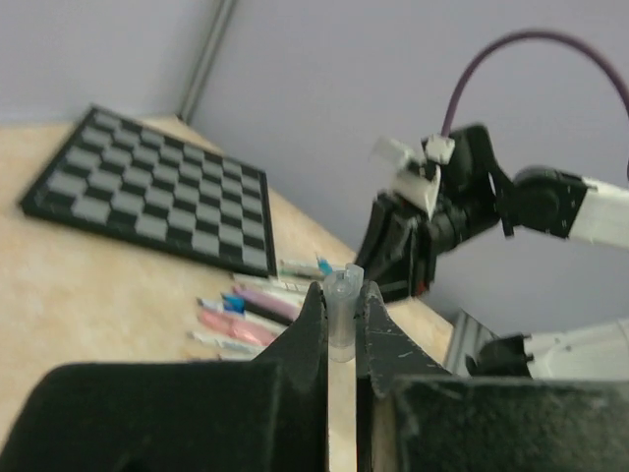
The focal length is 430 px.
Which is nearer to us in this shot, the spot at pixel (322, 36) or the spot at pixel (201, 242)?
The spot at pixel (201, 242).
camera to the spot at pixel (365, 161) distance pls
Roughly 82.8 cm.
Please give distance of the spot at pixel (408, 210) from the spot at pixel (303, 103).
Roughly 51.7 cm.
